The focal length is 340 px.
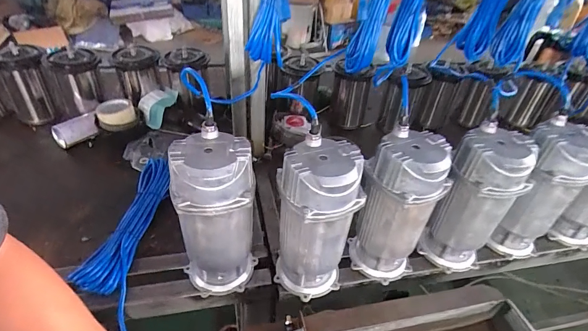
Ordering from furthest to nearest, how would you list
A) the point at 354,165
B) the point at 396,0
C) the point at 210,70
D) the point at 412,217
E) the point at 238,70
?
the point at 210,70 → the point at 238,70 → the point at 396,0 → the point at 412,217 → the point at 354,165

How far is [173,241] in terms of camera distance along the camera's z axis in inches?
29.47

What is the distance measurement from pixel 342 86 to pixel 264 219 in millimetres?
529

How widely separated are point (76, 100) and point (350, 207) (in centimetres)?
93.1

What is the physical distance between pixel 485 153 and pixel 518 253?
0.362 meters

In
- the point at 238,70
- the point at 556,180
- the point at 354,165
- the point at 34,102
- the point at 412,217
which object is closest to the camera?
the point at 354,165

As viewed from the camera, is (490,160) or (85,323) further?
(490,160)

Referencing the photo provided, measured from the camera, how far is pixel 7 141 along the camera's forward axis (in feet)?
3.500

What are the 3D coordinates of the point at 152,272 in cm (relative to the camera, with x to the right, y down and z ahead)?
(-28.3, 21.3, 68.9)

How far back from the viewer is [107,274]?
634mm

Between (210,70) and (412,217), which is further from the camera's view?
(210,70)

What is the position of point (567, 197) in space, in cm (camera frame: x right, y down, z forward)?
(54.0, 6.3, 68.1)

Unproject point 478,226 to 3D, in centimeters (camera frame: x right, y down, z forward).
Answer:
(35.7, 11.9, 66.6)

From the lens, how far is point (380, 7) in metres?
0.763

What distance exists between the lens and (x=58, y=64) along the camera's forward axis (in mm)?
1006

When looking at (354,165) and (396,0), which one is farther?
(396,0)

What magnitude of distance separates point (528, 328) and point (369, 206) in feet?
1.256

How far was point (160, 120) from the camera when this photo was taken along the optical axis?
1.055 metres

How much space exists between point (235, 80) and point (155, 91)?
35.5 centimetres

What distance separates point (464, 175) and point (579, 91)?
1.004 m

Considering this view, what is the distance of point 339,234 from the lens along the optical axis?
582 millimetres

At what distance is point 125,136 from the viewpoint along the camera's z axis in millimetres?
994

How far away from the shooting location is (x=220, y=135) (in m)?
0.556
